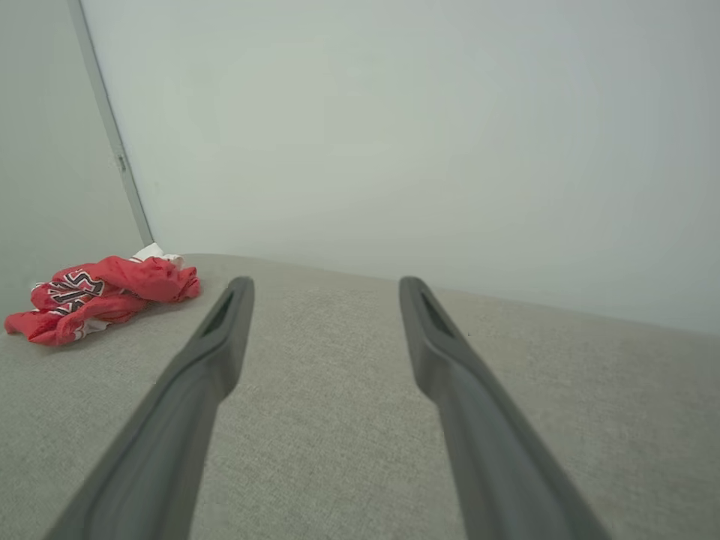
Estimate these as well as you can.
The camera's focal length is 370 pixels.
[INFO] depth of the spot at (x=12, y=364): 14.4 in.
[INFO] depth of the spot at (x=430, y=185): 23.1 in.
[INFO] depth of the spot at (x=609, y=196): 19.3 in.
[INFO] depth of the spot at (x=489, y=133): 20.5 in.
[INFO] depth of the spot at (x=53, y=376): 13.3 in.
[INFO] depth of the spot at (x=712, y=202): 17.6 in.
